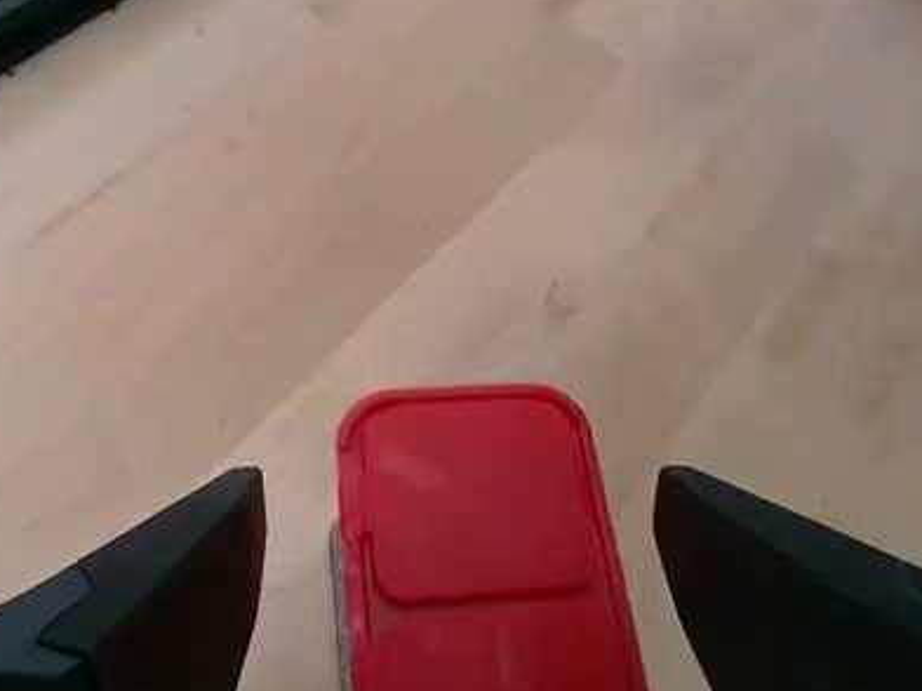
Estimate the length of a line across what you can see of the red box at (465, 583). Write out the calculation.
Real span ≈ 4.7 cm
Endpoints: (339, 594), (621, 571)
Span in the image = sqrt((621 - 339)^2 + (594 - 571)^2) = 283 px
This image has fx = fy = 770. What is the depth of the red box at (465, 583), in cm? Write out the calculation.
Distance from the camera = focal length * real span / span in the image = 770 * 4.7 / 283 = 12.8 cm
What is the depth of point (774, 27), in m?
0.31
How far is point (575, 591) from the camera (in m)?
0.12
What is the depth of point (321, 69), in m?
0.28
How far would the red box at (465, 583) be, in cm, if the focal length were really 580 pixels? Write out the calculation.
Distance from the camera = focal length * real span / span in the image = 580 * 4.7 / 283 = 9.6 cm
